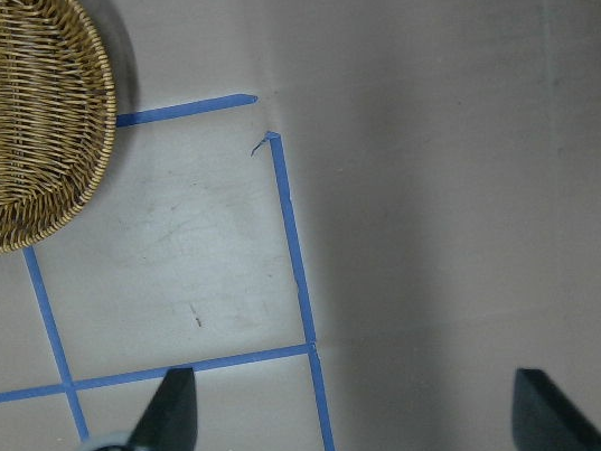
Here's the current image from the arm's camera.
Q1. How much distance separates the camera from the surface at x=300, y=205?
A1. 46.0 centimeters

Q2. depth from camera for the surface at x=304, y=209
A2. 46.1 centimeters

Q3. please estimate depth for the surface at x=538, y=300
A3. 48.5 centimeters

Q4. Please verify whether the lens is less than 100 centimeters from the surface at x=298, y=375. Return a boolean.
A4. true

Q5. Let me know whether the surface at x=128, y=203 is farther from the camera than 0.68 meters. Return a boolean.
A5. false

